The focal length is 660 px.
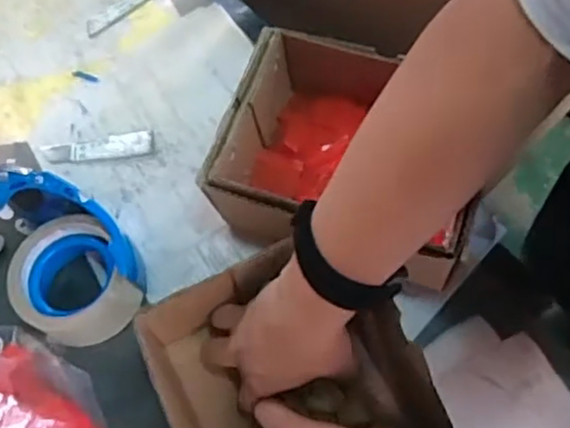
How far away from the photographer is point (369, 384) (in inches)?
19.30

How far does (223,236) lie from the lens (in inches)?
22.33

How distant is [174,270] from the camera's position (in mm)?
564

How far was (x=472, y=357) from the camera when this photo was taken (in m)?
0.51

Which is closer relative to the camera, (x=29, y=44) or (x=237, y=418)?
(x=237, y=418)

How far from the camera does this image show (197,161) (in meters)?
0.60

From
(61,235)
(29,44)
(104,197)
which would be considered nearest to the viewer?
(61,235)

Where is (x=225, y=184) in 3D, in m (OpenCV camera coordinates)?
(-0.044, -0.022, 0.485)

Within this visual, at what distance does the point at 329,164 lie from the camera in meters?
0.54

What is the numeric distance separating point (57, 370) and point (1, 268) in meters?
0.12

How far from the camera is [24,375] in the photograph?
0.49m

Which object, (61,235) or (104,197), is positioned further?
(104,197)

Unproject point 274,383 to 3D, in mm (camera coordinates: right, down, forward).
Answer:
(-7, 114, 443)

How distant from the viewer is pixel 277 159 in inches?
21.71

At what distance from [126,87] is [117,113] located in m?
0.03

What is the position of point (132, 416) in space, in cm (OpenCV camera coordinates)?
(-12.3, 16.3, 53.4)

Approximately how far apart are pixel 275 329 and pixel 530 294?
226mm

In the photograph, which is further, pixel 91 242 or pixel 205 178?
pixel 91 242

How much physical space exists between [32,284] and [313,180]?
0.24 m

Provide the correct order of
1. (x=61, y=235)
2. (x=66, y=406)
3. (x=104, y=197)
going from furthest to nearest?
(x=104, y=197), (x=61, y=235), (x=66, y=406)

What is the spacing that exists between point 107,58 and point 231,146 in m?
0.24

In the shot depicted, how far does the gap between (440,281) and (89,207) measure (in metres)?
0.29

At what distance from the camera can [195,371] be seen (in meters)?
0.53
